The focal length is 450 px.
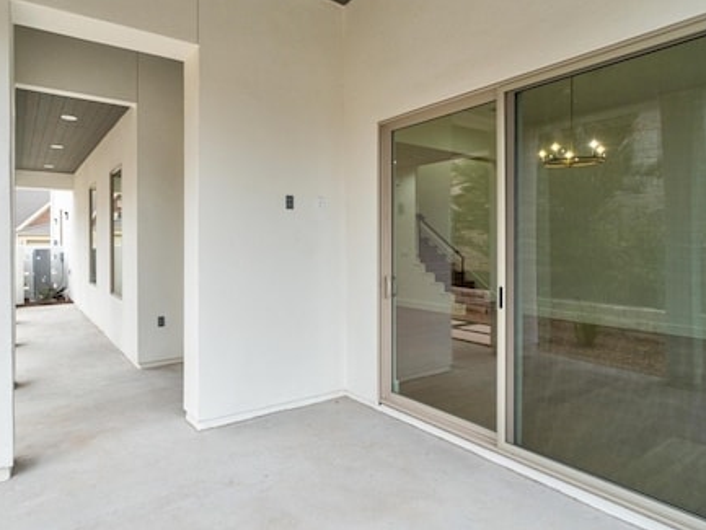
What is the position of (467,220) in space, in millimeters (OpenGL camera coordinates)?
(740, 297, -3128)

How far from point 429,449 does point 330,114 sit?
8.93 ft

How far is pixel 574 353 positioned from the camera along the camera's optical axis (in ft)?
8.73

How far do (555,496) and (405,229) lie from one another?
76.8 inches

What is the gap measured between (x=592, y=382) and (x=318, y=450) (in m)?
1.65

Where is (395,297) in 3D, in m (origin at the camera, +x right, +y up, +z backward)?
(0.32, -0.26, -3.71)

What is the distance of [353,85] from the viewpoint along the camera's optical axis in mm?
3908

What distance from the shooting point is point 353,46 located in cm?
390

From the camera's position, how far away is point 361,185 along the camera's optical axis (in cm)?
384

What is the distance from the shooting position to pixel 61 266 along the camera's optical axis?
1080cm

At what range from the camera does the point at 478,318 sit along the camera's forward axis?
10.2 feet

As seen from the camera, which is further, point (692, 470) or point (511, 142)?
point (511, 142)

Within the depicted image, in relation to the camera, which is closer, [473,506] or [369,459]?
[473,506]

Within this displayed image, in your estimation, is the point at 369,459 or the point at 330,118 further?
the point at 330,118

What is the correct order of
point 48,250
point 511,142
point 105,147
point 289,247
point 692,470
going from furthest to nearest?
point 48,250
point 105,147
point 289,247
point 511,142
point 692,470

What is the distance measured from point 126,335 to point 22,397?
1550 mm

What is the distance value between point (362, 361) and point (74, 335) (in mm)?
5042

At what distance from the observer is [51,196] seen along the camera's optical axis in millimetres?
14271

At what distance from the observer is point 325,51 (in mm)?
3872

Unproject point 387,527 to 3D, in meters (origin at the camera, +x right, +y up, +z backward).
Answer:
(0.15, -1.23, -2.20)

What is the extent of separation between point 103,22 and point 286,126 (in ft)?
4.75

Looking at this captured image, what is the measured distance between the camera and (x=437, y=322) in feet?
11.4

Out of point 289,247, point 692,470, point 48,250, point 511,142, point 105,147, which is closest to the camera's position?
point 692,470
